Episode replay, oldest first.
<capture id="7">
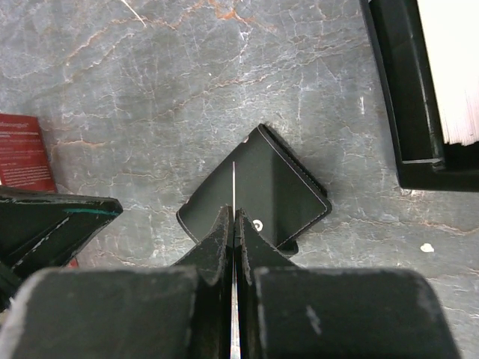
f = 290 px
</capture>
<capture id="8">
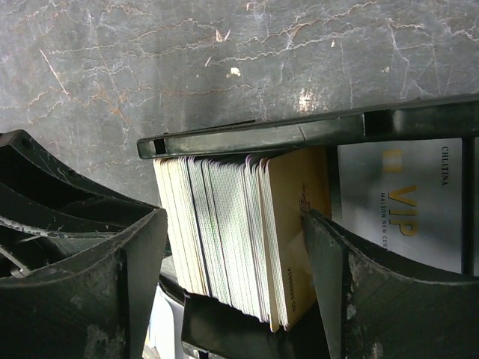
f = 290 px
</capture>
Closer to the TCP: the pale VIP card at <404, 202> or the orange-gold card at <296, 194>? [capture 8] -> Of the two candidates, the pale VIP card at <404, 202> and the orange-gold card at <296, 194>, the one nearest the TCP is the orange-gold card.
